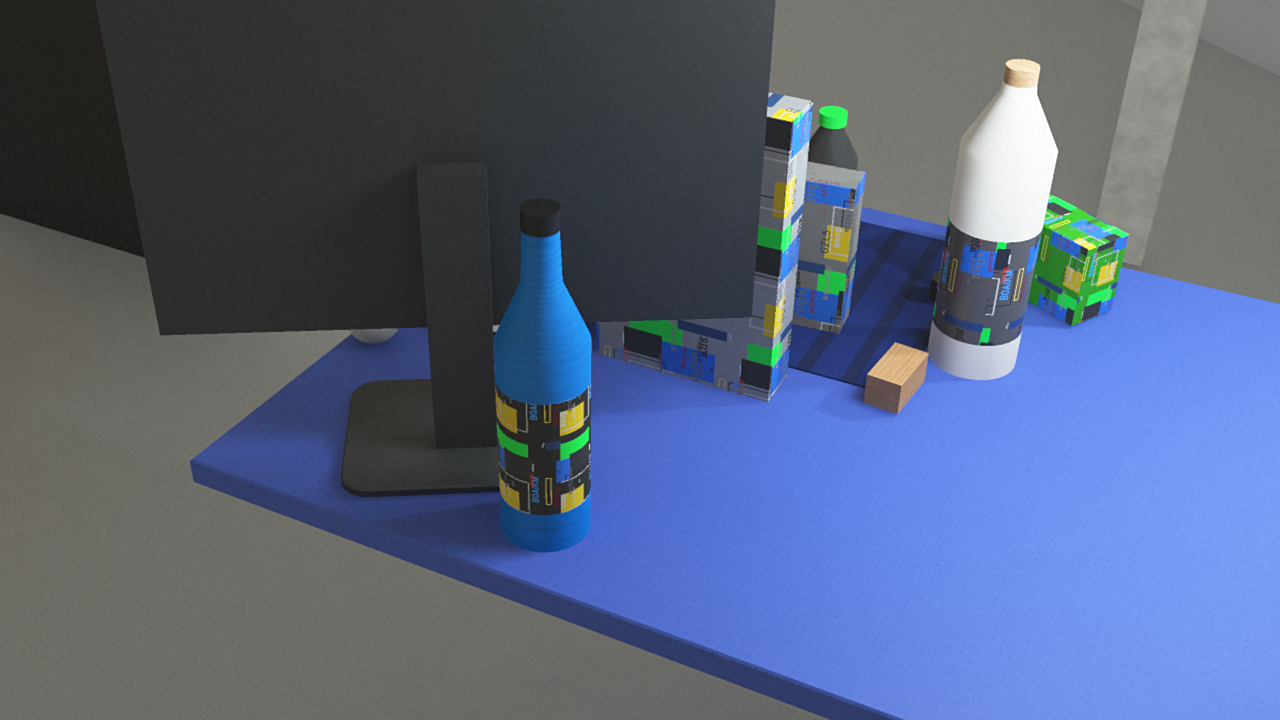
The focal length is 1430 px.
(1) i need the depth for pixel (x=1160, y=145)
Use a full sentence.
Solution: The depth of pixel (x=1160, y=145) is 10.8 ft.
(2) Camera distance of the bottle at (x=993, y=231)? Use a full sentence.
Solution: The camera is separated from the bottle at (x=993, y=231) by 4.3 ft.
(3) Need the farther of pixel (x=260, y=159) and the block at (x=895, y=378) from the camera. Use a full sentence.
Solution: Between the block at (x=895, y=378) and pixel (x=260, y=159), the one that lies farther from the camera is the block at (x=895, y=378).
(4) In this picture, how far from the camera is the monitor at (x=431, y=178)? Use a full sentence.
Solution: From the lens, the monitor at (x=431, y=178) is about 3.7 ft away.
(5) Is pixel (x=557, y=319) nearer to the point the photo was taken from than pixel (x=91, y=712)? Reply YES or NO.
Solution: YES
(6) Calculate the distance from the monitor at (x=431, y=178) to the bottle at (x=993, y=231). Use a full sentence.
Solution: A straight line from the monitor at (x=431, y=178) to the bottle at (x=993, y=231) would be 1.7 ft long.
